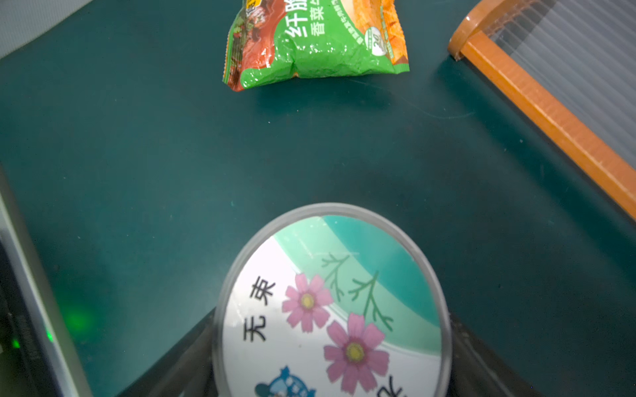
**How far sideways, vertically and forward or back is the seed container at <331, 291> from the tool tip? Roughly is fine. Say it as you would aloud.**
zero inches to the right, then one inch up, then zero inches back

